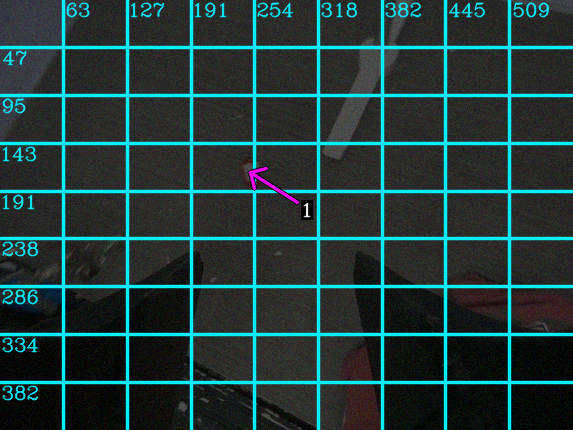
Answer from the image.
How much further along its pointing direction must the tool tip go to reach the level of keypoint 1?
333mm
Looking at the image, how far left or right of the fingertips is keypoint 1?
48mm to the left
